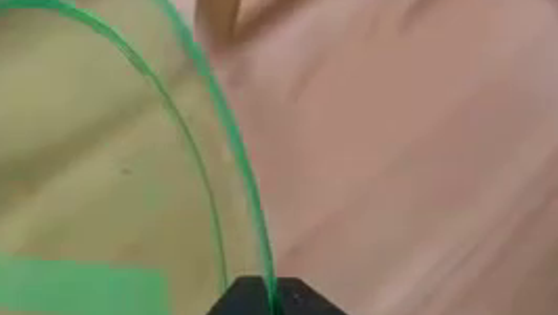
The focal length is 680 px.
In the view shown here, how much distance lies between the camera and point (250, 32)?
33.0 cm

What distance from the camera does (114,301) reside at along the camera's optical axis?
14.3 centimetres

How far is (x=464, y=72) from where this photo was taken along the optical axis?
0.34 meters

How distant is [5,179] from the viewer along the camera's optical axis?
0.522 feet

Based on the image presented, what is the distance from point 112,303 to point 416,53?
9.36 inches

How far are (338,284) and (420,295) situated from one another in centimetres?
3.6

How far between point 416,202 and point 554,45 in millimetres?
118

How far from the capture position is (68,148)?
15.2 centimetres

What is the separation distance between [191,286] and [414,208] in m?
0.19

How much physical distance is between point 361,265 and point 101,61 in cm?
17.7

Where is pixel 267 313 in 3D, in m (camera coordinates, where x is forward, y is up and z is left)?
(0.089, -0.021, 0.002)

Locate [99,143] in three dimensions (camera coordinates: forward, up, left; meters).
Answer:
(0.149, 0.003, 0.040)

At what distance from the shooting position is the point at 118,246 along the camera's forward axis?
145 mm

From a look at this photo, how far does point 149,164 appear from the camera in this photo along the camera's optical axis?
0.471 ft

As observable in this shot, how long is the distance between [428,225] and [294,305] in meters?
0.23

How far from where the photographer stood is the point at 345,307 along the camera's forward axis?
28.6 centimetres

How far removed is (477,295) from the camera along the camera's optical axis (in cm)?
29.9

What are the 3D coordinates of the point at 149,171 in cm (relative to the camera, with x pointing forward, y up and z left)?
(14.3, -0.3, 2.8)
